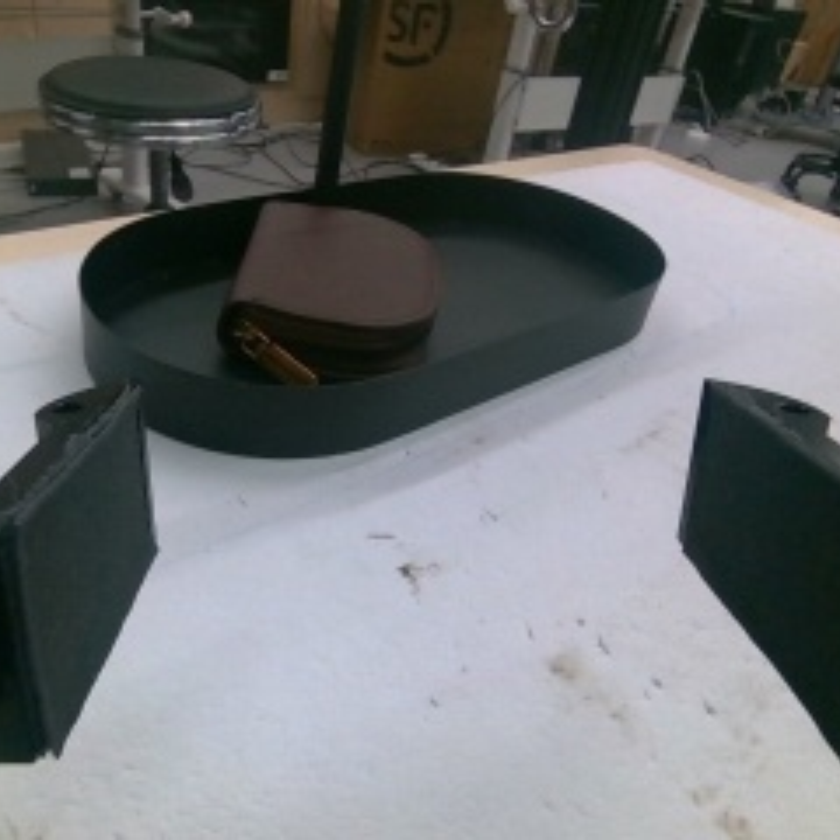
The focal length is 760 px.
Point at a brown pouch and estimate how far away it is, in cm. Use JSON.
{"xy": [337, 288], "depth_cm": 30.9}
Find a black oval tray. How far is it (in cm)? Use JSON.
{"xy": [554, 271], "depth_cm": 42.6}
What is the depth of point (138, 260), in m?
0.34
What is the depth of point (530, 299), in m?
0.39
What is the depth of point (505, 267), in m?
0.42
